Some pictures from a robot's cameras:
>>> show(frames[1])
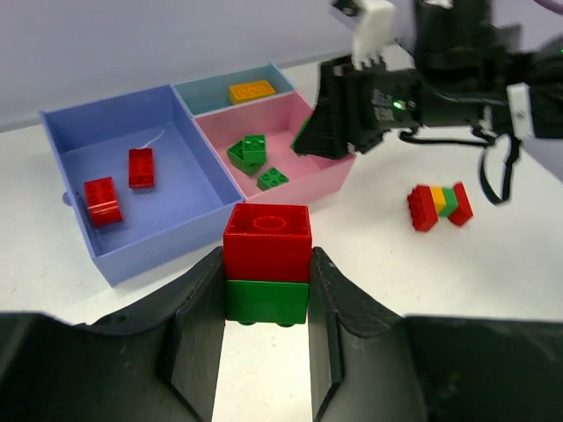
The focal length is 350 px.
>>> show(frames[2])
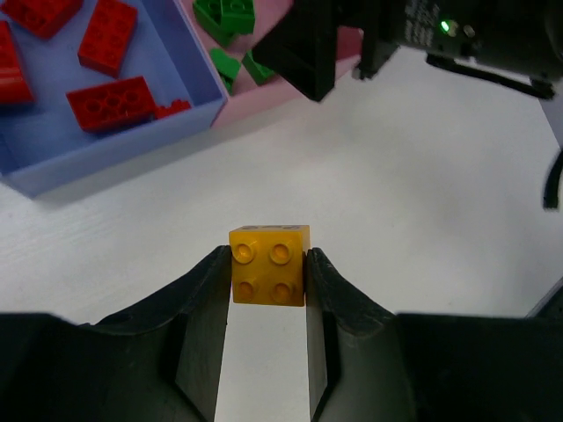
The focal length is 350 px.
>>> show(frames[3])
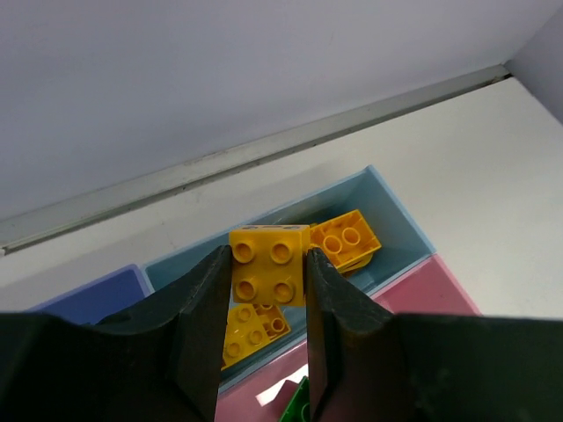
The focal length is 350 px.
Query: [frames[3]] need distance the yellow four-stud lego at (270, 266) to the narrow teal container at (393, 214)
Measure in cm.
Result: Approximately 12.8 cm.
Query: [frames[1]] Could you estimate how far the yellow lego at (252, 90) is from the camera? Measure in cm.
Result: 52.1 cm from the camera.
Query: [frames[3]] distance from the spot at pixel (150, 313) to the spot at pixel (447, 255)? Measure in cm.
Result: roughly 30.1 cm
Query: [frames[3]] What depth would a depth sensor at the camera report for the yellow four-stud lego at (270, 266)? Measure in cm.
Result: I'd say 13.9 cm.
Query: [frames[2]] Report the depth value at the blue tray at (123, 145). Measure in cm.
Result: Its depth is about 26.1 cm.
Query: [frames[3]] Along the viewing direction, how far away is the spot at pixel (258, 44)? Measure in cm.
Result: 23.4 cm, roughly.
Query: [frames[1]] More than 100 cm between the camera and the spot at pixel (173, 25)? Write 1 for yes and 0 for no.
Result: 0
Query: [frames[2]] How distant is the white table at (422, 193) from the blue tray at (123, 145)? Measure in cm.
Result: My estimate is 35.7 cm.
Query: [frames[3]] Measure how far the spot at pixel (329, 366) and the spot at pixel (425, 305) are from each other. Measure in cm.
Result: About 19.7 cm, straight-line.
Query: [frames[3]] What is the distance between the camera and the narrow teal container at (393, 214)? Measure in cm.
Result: Approximately 23.5 cm.
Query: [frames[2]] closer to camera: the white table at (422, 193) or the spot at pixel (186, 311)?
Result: It's the spot at pixel (186, 311).
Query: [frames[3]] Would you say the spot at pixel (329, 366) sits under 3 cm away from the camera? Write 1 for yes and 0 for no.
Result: 0
